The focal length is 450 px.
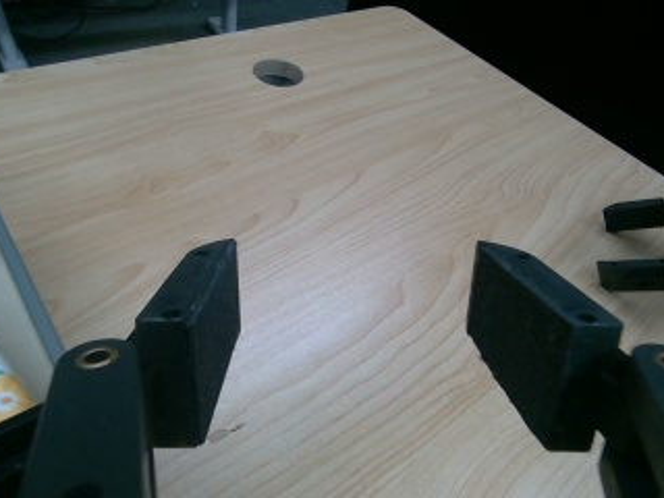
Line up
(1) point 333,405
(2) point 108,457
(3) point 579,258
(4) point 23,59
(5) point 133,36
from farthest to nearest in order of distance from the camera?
(5) point 133,36, (4) point 23,59, (3) point 579,258, (1) point 333,405, (2) point 108,457

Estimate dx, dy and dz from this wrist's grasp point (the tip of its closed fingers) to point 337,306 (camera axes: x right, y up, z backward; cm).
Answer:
(-0.2, -2.8, -16.2)

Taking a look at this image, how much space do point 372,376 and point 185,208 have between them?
164 millimetres

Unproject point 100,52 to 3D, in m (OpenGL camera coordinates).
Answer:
(-0.744, 0.630, -1.396)

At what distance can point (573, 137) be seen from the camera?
0.462m

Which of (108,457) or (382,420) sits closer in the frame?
(108,457)

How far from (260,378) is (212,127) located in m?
0.215

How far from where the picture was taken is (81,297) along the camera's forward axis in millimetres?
244

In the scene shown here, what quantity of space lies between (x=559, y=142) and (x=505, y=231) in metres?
0.164

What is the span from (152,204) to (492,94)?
1.222 ft

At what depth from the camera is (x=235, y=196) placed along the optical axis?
31.6 centimetres

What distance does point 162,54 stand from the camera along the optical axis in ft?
1.340

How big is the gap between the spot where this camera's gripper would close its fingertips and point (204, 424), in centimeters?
5.1

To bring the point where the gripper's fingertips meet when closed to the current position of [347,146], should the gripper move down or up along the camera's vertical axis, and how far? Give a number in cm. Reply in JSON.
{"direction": "up", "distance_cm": 9.3}

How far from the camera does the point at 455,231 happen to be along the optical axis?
1.108 ft

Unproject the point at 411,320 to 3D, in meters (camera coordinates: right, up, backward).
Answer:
(0.049, -0.044, -0.279)

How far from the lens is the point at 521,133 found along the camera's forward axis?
17.56 inches

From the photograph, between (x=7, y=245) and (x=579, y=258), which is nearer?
(x=7, y=245)

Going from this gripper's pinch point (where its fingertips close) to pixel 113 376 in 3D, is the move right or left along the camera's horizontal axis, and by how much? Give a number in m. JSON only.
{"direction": "left", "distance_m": 0.036}

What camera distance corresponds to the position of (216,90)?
0.392 m

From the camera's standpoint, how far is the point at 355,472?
0.218 meters

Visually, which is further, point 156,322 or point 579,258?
point 579,258

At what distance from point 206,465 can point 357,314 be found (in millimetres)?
118

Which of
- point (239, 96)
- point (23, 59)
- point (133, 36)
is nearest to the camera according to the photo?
point (239, 96)

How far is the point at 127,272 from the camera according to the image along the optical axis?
0.854 feet

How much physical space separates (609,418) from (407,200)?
287 mm

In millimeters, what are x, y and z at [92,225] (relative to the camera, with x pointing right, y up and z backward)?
(-152, 15, -276)
